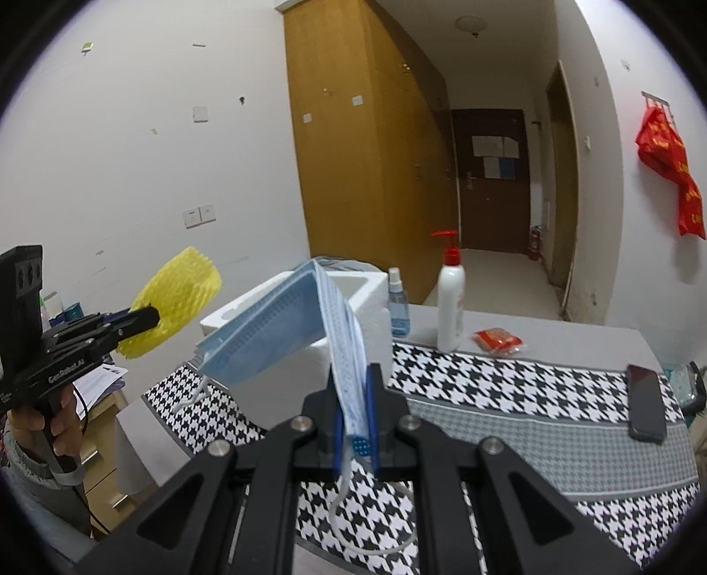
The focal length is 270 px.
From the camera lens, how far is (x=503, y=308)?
2.046 m

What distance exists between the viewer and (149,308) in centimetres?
17.4

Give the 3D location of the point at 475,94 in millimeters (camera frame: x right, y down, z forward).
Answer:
(1656, -2824, 2623)

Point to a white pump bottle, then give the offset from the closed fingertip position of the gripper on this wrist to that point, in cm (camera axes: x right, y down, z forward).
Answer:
[451,297], offset (14.6, -4.2, 26.4)

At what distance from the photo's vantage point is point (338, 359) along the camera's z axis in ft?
0.327

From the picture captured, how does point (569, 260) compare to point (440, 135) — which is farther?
point (440, 135)

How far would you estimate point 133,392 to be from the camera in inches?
33.94

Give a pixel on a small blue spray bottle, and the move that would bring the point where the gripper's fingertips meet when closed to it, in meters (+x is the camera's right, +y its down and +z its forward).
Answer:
(398, 305), offset (0.079, -0.028, 0.361)

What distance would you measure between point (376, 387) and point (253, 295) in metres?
0.290

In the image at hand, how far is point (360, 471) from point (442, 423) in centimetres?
12.0

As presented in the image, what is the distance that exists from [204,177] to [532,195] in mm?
3694

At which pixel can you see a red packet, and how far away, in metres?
[497,341], 0.404 metres

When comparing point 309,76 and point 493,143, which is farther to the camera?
point 493,143

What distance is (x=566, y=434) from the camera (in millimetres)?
230

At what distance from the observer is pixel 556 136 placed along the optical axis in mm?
1658

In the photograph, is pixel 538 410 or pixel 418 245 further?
pixel 418 245

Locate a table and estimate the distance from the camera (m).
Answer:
[508,425], 0.276 m

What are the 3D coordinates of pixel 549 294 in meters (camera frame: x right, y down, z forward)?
(1.888, -0.059, 2.119)

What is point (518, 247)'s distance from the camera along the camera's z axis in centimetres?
326.9

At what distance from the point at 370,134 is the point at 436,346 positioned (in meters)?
1.295

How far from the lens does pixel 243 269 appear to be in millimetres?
1376

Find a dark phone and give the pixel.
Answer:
[646, 403]
